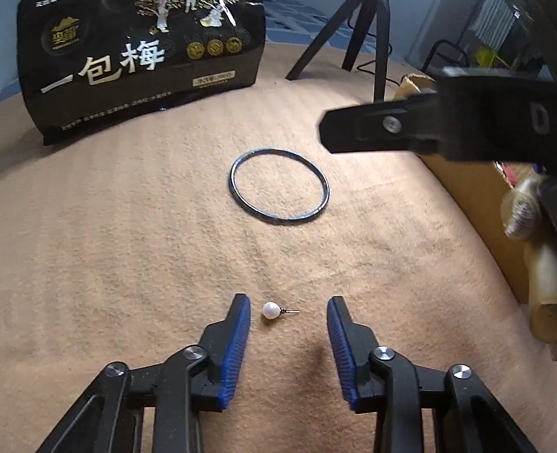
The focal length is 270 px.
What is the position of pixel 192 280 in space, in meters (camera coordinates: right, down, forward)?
(-0.046, 0.029, 0.137)

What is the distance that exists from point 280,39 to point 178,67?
353mm

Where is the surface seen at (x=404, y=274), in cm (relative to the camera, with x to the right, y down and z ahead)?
(8.4, 3.1, 16.2)

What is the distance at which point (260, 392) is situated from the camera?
0.110m

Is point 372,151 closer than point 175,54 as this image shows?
Yes

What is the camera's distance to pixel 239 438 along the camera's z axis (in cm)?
9.4

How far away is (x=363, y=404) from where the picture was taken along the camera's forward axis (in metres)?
0.059

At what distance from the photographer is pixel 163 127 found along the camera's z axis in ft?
0.671

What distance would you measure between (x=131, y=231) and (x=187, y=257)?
0.135ft

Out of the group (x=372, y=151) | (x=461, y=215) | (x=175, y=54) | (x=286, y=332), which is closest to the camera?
(x=372, y=151)

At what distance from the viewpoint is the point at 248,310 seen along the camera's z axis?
0.379 feet

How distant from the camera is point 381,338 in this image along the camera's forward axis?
13.4cm

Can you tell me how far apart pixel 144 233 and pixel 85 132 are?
0.141 metres

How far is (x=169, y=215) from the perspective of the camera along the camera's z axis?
157 mm

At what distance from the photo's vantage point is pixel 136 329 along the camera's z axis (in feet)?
0.377

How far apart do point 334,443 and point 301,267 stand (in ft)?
0.332

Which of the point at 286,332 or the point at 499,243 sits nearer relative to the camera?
the point at 286,332

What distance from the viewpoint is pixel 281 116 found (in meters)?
0.241

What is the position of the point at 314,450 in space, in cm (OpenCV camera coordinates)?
(1.6, 10.9, 9.5)

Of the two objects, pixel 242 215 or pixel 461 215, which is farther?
pixel 461 215

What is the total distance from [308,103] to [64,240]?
261 millimetres

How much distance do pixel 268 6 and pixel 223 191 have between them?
3.134 feet

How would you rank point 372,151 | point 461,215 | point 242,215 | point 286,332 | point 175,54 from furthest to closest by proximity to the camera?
1. point 461,215
2. point 175,54
3. point 242,215
4. point 286,332
5. point 372,151
